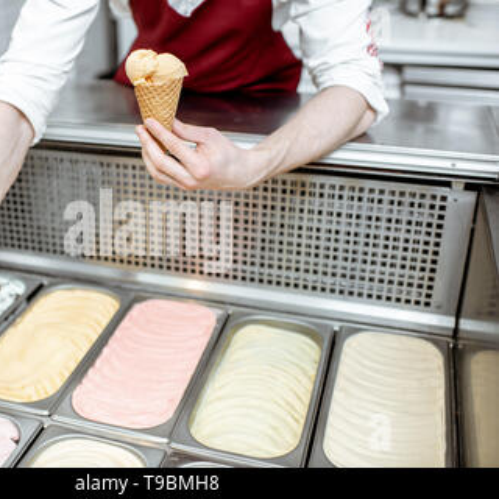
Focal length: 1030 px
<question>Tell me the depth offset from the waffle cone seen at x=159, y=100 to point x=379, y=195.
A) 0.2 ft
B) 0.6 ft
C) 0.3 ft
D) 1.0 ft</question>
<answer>B)</answer>
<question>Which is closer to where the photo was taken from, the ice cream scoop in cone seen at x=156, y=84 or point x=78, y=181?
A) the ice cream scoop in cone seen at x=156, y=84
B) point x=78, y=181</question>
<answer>A)</answer>
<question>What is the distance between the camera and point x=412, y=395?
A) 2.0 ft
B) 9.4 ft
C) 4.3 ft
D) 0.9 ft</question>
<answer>C)</answer>
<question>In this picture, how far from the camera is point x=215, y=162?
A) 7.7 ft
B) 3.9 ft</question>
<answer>B)</answer>
